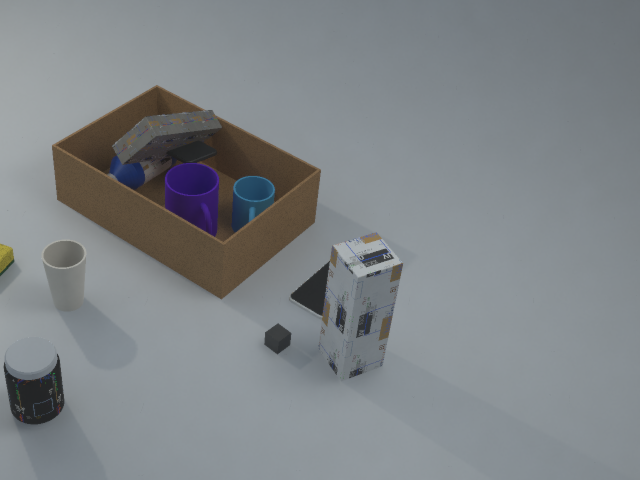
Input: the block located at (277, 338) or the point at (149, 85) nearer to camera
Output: block located at (277, 338)
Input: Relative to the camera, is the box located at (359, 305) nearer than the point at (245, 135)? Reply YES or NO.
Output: YES.
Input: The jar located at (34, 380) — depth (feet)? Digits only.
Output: 4.5
